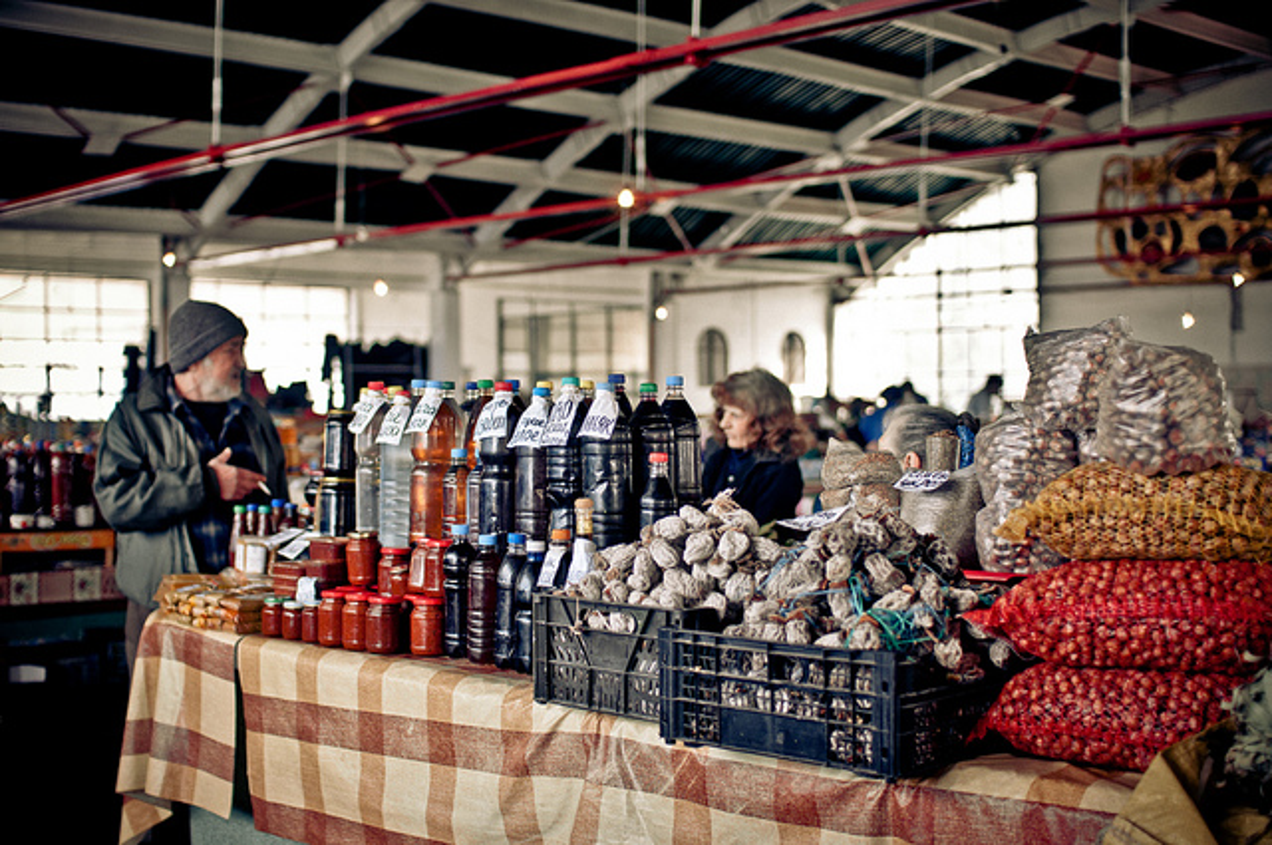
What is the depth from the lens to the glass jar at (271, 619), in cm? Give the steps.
Opposite edges: (272, 596), (270, 636)
Physical size across the line of sight ~ 11.5 cm
Apparent size = sqrt((272 - 270)**2 + (636 - 596)**2) = 40 px
Focal length ~ 1080 px
Depth = focal length * physical size / apparent size = 1080 * 11.5 / 40 = 310.5 cm
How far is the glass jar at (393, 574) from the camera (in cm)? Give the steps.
Opposite edges: (395, 547), (391, 595)
Physical size across the line of sight ~ 12.7 cm
Apparent size = sqrt((395 - 391)**2 + (595 - 547)**2) = 48 px
Depth = focal length * physical size / apparent size = 1080 * 12.7 / 48 = 285.8 cm
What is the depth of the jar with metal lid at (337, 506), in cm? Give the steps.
Opposite edges: (335, 476), (334, 536)
Physical size across the line of sight ~ 18.5 cm
Apparent size = sqrt((335 - 334)**2 + (536 - 476)**2) = 60 px
Depth = focal length * physical size / apparent size = 1080 * 18.5 / 60 = 333.0 cm
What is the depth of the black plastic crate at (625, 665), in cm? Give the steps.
Opposite edges: (534, 606), (720, 626)
Physical size across the line of sight ~ 37.2 cm
Apparent size = sqrt((720 - 534)**2 + (626 - 606)**2) = 187 px
Depth = focal length * physical size / apparent size = 1080 * 37.2 / 187 = 214.8 cm
